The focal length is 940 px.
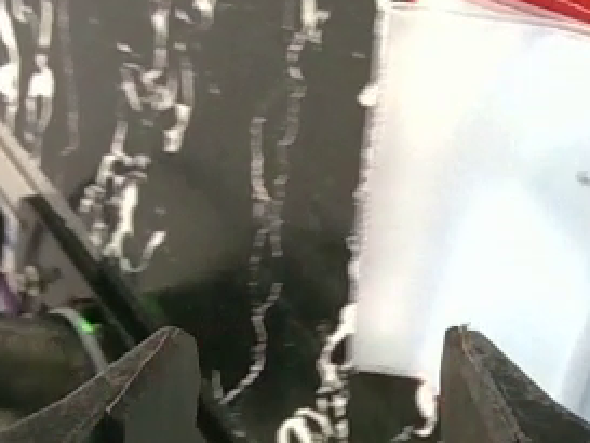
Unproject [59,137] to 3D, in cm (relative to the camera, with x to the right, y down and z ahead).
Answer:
(-10.1, -3.6, 41.4)

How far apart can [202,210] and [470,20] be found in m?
0.15

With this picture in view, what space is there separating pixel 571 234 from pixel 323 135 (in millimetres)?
94

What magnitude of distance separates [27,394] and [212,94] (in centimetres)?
14.7

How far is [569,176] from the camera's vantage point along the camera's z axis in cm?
17.7

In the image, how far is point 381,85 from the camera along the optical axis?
0.756 feet

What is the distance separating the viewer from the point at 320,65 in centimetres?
25.3

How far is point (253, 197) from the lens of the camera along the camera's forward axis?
0.957 feet

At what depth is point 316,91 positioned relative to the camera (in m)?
0.26

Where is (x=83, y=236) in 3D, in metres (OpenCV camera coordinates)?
(-0.091, 0.007, 0.413)

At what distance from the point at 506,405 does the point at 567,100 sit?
87mm

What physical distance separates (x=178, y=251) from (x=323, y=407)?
8.9 cm

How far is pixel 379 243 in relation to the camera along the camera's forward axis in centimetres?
22.1

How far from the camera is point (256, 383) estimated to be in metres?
0.31

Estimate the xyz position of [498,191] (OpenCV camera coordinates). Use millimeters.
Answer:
(42, -6, 191)

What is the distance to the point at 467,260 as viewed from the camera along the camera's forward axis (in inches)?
7.92

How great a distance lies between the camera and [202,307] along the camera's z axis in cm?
33.1

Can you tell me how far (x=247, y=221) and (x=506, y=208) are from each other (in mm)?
122
